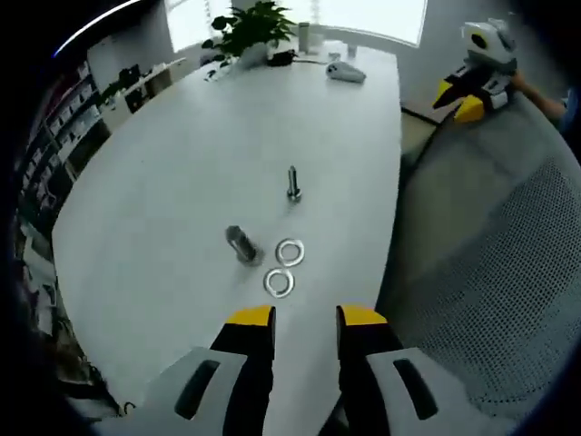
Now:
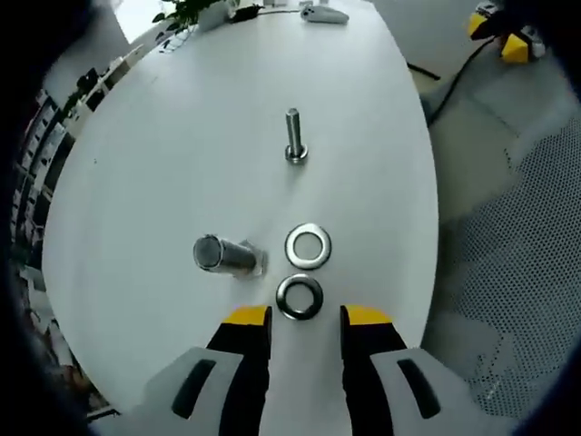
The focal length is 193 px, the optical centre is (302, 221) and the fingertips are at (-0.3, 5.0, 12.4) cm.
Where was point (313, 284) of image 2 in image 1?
[289, 275]
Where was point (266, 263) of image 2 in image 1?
[261, 257]
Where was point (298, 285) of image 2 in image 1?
[279, 274]
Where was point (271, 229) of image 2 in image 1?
[268, 237]
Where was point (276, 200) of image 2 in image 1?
[274, 220]
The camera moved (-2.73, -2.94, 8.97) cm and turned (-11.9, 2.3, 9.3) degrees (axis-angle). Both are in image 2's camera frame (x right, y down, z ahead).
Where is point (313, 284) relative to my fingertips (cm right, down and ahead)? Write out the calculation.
In image 1: (289, 275)
Lens distortion: small
Without the rotation = (289, 275) rotated by (11.9, -2.3, -9.3) degrees = (287, 236)
Parallax in y = 236 - 284 = -48 px
Pixels from centre = 236 - 221 = 15 px
Depth = (focal length * move down - pixels from centre * move ahead) / parallax = (193 * (-2.94) - 15 * 8.97) / (-48) = (-567.42 - 134.55) / (-48) = -701.97 / (-48) = 14.6 cm
Right of the camera: about 0.9 cm
Down from the camera: about 5.0 cm
Offset = (right, down, depth) - fingertips = (0.9, 5.0, 14.6) - (-0.3, 5.0, 12.4) = (1.2, 0.0, 2.2) cm
If I closed now, would that point be between the fingertips? no
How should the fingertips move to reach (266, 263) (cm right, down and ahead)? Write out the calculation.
In image 1: (261, 257)
Lens distortion: small
Without the rotation = (261, 257) rotated by (11.9, -2.3, -9.3) degrees = (257, 223)
Parallax in y = 223 - 263 = -40 px
Pixels from centre = 223 - 221 = 2 px
Depth = (focal length * move down - pixels from centre * move ahead) / parallax = (193 * (-2.94) - 2 * 8.97) / (-40) = (-567.42 - 17.94) / (-40) = -585.36 / (-40) = 14.6 cm
Right of the camera = (x - centre x) * depth / focal length = (266 - 302) * 14.6 / 193 = -2.7 cm
Down from the camera = (y - centre y) * depth / focal length = (263 - 221) * 14.6 / 193 = 3.2 cm
Offset = (right, down, depth) - fingertips = (-2.7, 3.2, 14.6) - (-0.3, 5.0, 12.4) = (-2.4, -1.8, 2.2) cm
If I closed now, would that point be between the fingertips? no
